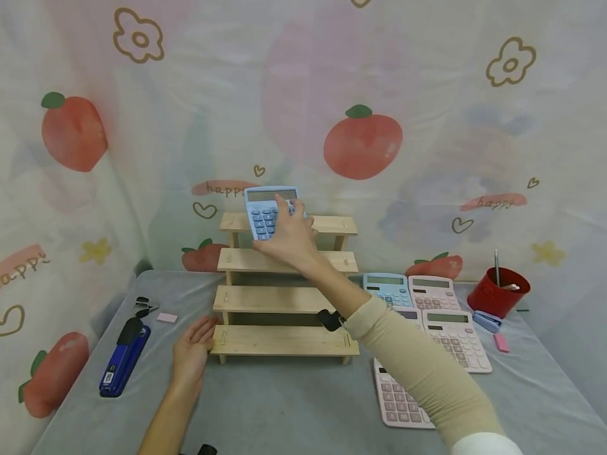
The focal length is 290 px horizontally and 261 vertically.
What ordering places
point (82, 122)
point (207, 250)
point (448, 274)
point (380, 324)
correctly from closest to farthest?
point (380, 324)
point (82, 122)
point (207, 250)
point (448, 274)

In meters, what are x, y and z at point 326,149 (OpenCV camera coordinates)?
(0.045, -0.171, 0.581)

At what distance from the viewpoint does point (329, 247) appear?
0.762 metres

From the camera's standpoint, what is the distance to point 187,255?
0.751 meters

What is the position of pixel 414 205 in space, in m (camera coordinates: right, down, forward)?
(0.250, -0.055, 0.678)

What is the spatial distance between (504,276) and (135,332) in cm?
86.0

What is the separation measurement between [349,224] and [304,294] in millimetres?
197

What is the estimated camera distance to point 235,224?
619 mm

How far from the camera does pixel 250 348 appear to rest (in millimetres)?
575

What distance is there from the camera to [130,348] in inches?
22.46

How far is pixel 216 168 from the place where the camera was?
608mm

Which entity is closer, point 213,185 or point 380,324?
point 380,324

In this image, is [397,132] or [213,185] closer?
[397,132]

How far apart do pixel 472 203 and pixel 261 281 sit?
543 millimetres

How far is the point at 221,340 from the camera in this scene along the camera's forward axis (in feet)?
1.913

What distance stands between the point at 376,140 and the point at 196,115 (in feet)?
1.121

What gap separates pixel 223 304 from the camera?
58.1 centimetres

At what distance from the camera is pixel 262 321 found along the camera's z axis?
597 mm

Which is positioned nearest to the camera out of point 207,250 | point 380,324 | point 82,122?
point 380,324

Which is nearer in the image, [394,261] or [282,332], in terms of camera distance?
[282,332]

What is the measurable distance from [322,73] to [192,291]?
620mm

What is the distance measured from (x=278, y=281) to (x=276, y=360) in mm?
216

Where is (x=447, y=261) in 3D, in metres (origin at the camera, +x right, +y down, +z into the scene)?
(0.386, 0.100, 0.805)
